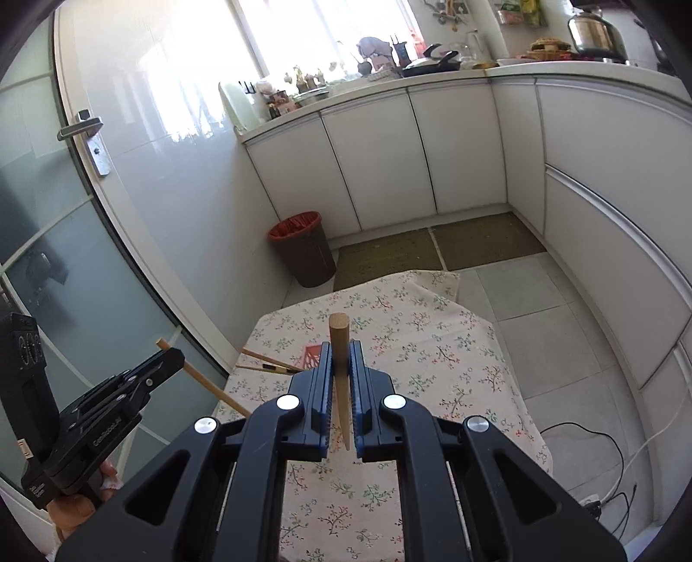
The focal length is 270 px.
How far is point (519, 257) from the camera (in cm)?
94.1
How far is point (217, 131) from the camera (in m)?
0.90
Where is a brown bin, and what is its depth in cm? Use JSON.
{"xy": [299, 238], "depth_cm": 109.6}
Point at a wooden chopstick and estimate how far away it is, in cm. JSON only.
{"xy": [193, 371], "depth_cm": 17.9}
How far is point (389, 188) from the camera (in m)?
1.20
